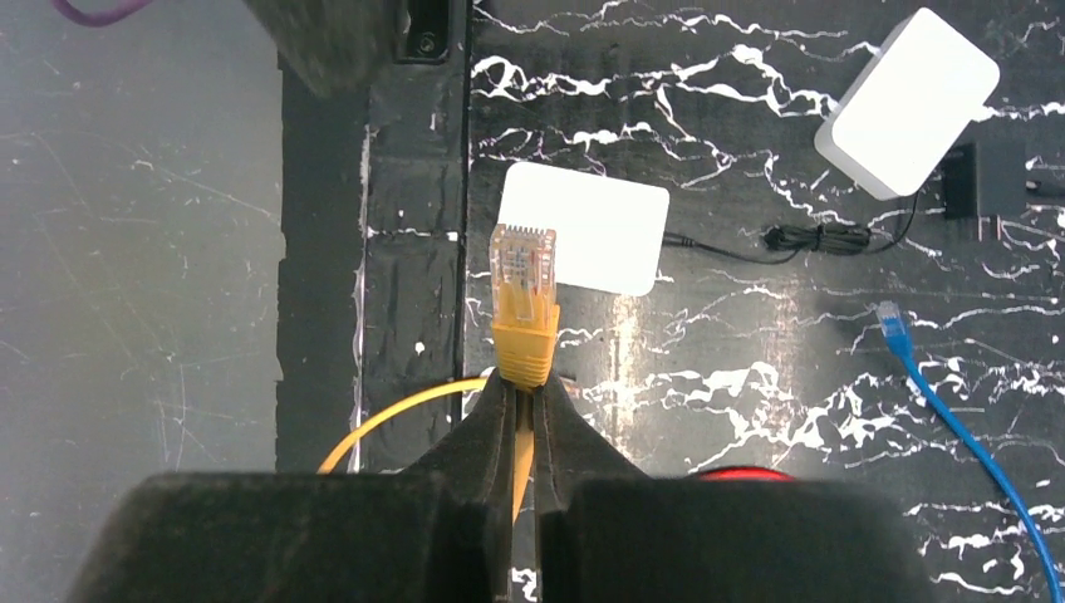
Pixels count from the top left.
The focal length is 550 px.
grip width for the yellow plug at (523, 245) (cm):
1.2
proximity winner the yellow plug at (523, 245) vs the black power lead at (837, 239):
yellow plug
